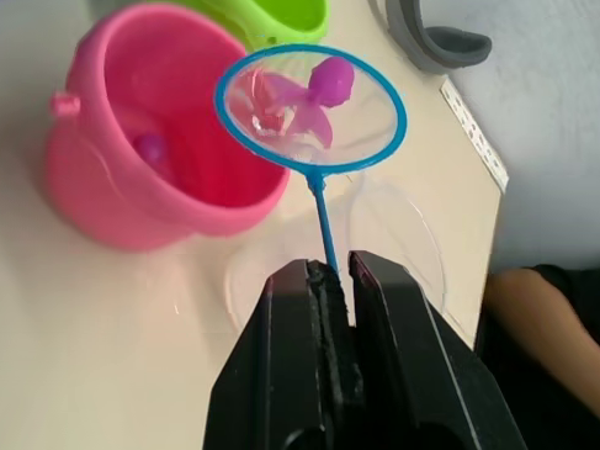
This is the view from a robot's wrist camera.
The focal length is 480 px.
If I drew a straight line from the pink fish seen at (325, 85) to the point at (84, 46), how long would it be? My estimate is 10.7cm.
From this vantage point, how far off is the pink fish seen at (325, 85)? Close to 20.4cm.
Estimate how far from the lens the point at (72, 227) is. That's 27.3cm.
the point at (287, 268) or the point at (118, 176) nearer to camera Should be the point at (287, 268).
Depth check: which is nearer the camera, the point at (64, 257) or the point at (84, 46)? The point at (84, 46) is closer to the camera.
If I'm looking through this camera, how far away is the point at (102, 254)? Maybe 28.0cm.
